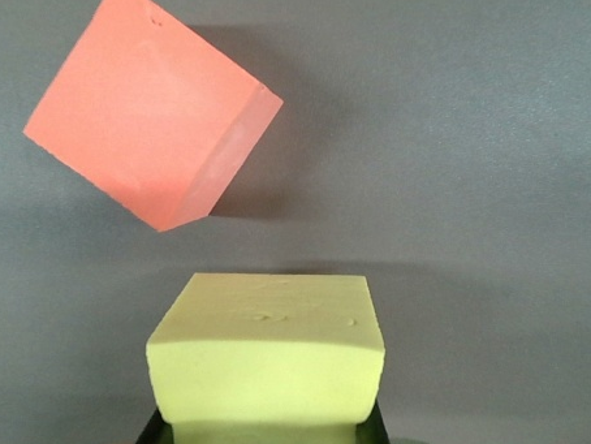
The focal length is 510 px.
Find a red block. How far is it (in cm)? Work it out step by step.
Pixel: (147, 111)
Opposite edges: (98, 186), (202, 40)
Size in the image = √((202 - 98)² + (186 - 40)²) = 179 px
True size ≈ 6.0 cm
Distance = focal length · true size / size in the image = 510 · 6.0 / 179 = 17.1 cm
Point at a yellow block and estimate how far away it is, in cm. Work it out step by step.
Pixel: (266, 363)
Opposite edges: (159, 406), (371, 406)
Size in the image = 371 - 159 = 212 px
True size ≈ 5.6 cm
Distance = focal length · true size / size in the image = 510 · 5.6 / 212 = 13.5 cm
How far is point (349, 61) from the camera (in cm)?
21.6
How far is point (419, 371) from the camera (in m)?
0.23
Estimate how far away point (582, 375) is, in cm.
22.2
